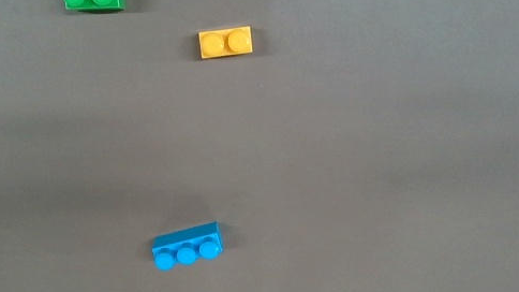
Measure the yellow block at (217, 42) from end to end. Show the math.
Physical span ~ 6.2 cm
Edge pixels: (199, 45), (250, 39)
Span in the image = sqrt((250 - 199)**2 + (45 - 39)**2) = 51 px
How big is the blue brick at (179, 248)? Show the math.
Physical span ~ 9.6 cm
Edge pixels: (154, 255), (221, 238)
Span in the image = sqrt((221 - 154)**2 + (255 - 238)**2) = 69 px
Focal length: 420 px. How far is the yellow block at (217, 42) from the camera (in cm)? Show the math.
Depth = focal length * physical span / span in the image = 420 * 6.2 / 51 = 51.1 cm
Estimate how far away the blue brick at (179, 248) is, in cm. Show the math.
Depth = focal length * physical span / span in the image = 420 * 9.6 / 69 = 58.4 cm
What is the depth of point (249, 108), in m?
0.565
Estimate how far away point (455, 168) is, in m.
0.603
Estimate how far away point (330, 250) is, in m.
0.637
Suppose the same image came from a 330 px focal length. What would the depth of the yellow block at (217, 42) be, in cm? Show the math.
Depth = focal length * physical span / span in the image = 330 * 6.2 / 51 = 40.1 cm
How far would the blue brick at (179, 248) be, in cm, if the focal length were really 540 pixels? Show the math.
Depth = focal length * physical span / span in the image = 540 * 9.6 / 69 = 75.1 cm
